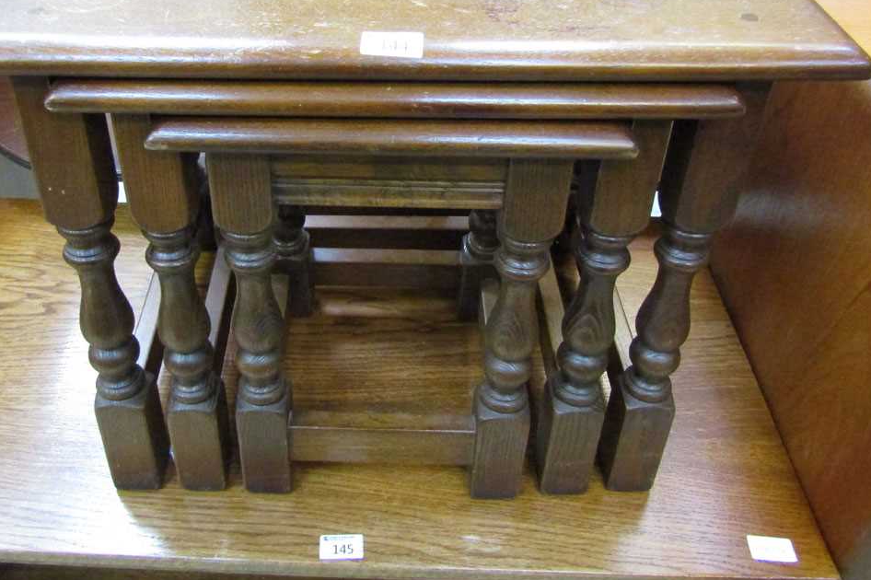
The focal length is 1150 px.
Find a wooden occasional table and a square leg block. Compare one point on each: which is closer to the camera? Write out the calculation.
Wooden occasional table: at (391, 126), depth ~ 65.1 cm
Square leg block: at (135, 437), depth ~ 81.4 cm
Compare the depths: 65.1 < 81.4
Answer: wooden occasional table
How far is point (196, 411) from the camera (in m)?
0.80
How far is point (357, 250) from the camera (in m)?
1.03
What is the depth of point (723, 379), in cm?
92.9
